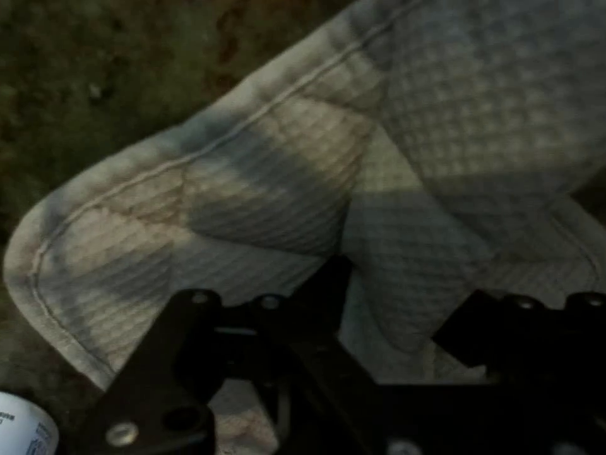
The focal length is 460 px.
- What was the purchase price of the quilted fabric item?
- The price of the quilted fabric item cannot be determined from the photo.
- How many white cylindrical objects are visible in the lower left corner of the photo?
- One
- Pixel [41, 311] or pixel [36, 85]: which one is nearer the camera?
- pixel [36, 85]
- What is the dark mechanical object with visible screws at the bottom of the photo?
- A robotic gripper
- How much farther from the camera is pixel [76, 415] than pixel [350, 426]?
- about 4.8 inches
